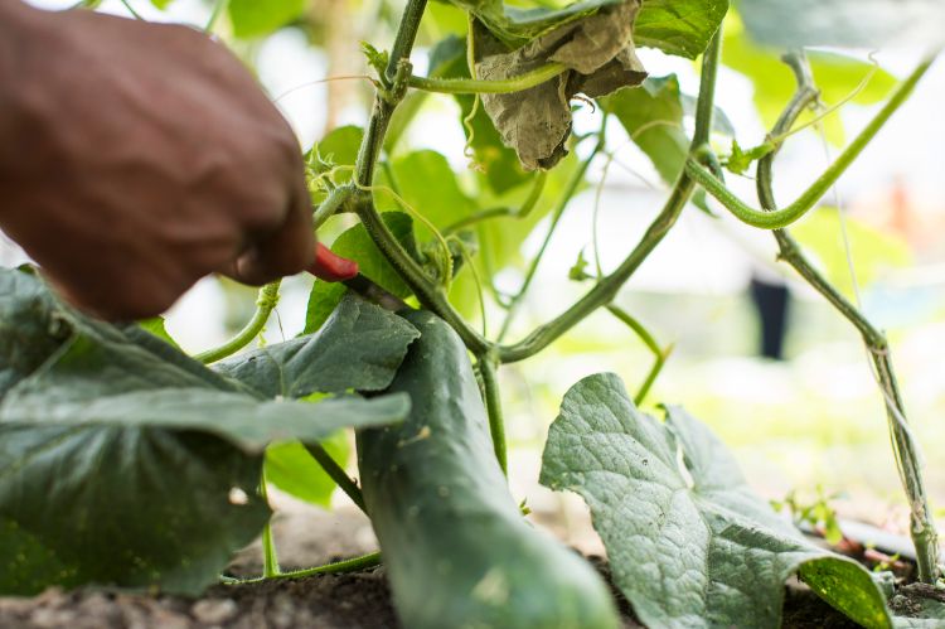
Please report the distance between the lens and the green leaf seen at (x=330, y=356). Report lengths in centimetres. Roughly 61.6 cm.
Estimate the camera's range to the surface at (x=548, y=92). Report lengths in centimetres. Around 66.8 cm.
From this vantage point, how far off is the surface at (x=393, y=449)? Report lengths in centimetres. Estimated at 56.8 cm.
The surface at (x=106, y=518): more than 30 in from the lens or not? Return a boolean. false
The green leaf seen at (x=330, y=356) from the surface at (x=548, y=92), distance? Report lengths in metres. The distance is about 0.173 m.
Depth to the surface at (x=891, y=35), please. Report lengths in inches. Its depth is about 21.9 in.
